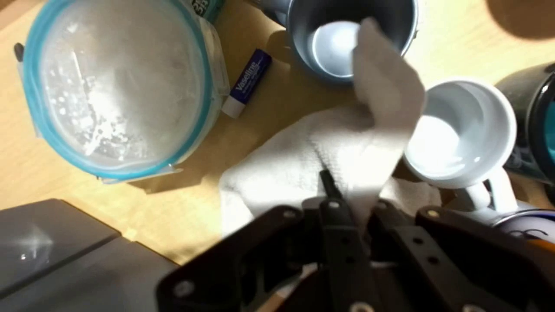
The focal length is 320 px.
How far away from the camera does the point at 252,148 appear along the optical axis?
328mm

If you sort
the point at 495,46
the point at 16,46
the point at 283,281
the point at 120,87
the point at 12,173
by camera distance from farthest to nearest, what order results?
the point at 12,173, the point at 16,46, the point at 495,46, the point at 120,87, the point at 283,281

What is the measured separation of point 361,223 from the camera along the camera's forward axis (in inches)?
5.07

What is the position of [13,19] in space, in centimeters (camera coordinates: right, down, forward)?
(-29.0, -15.0, 34.7)

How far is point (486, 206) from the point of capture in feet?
0.814

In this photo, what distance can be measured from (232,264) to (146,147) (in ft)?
0.658

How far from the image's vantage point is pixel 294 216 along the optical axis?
119 mm

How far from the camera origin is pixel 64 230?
12.37 inches

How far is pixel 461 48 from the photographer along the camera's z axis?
0.291m

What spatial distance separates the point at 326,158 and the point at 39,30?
26.1cm

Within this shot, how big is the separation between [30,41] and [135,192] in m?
0.169

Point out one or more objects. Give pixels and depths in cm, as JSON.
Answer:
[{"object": "grey mug", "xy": [331, 47], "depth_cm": 29.8}, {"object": "white mug", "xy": [461, 129], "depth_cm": 27.9}, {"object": "blue-rimmed tub", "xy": [121, 86], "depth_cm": 26.5}, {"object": "dark cup", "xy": [523, 110], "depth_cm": 22.2}, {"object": "white towel", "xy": [347, 143], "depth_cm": 14.9}, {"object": "Vaseline stick", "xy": [248, 82], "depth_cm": 30.5}]

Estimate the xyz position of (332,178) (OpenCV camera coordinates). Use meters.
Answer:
(0.026, 0.011, 0.155)

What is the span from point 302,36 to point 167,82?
0.118 meters

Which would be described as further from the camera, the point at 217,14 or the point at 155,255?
the point at 155,255

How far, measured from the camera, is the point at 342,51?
0.975 feet

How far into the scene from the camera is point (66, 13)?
255 mm

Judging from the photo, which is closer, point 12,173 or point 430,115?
point 430,115
